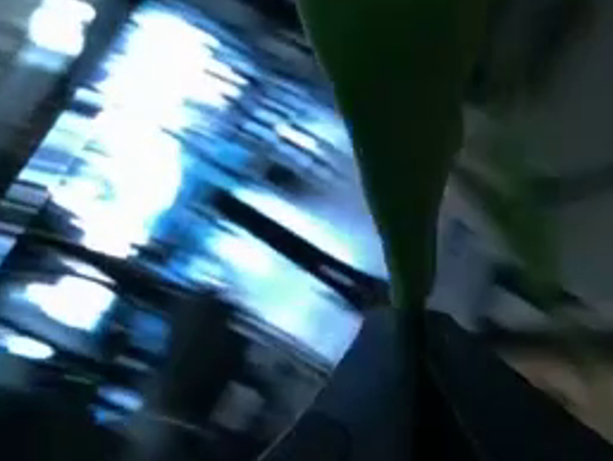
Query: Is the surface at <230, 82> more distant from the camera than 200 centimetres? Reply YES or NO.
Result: YES
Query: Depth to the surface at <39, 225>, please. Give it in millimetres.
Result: 3867 millimetres
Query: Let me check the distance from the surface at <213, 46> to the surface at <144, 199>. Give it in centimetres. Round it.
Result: 91 centimetres
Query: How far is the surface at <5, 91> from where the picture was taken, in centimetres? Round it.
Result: 403 centimetres
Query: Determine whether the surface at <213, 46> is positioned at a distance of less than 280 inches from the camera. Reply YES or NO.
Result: YES
